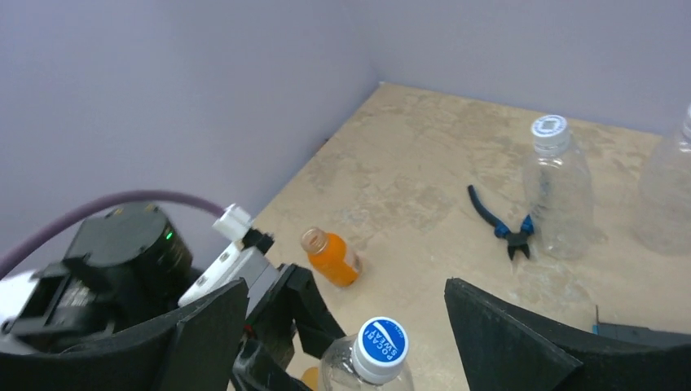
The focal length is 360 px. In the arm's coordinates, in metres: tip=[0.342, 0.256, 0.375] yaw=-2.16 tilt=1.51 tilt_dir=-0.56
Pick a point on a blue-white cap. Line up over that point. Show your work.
Blue-white cap: at (380, 349)
Going straight down, the gripper lands at: (409, 349)
Gap right in the picture ~ -0.015 m
Gap up in the picture ~ 0.001 m
Picture right, in the arm's axes = (cos(yaw), sin(yaw)) = (cos(-2.16), sin(-2.16)) = (-0.556, -0.831)
Picture up, in the arm's axes = (-sin(yaw), cos(yaw)) = (0.831, -0.556)
Move = gap right * picture right + gap up * picture up = -0.015 * (-0.556, -0.831) + 0.001 * (0.831, -0.556) = (0.009, 0.012) m
Goal = tip + move = (0.342, 0.256) + (0.009, 0.012) = (0.351, 0.268) m
Distance to move = sqrt(0.009**2 + 0.012**2) = 0.015 m
Lined up before moving (within 0.02 m)? 0.015 < 0.02, so yes
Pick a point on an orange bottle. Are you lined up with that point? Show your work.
Orange bottle: at (334, 260)
Going straight down, the gripper lands at: (409, 349)
Gap right in the picture ~ -0.163 m
Gap up in the picture ~ 0.235 m
Picture right, in the arm's axes = (cos(yaw), sin(yaw)) = (cos(-2.16), sin(-2.16)) = (-0.556, -0.831)
Picture up, in the arm's axes = (-sin(yaw), cos(yaw)) = (0.831, -0.556)
Move = gap right * picture right + gap up * picture up = -0.163 * (-0.556, -0.831) + 0.235 * (0.831, -0.556) = (0.286, 0.005) m
Goal = tip + move = (0.342, 0.256) + (0.286, 0.005) = (0.628, 0.261) m
Distance to move = sqrt(0.286**2 + 0.005**2) = 0.286 m
Lined up (within 0.02 m)? 0.286 >= 0.02, so no
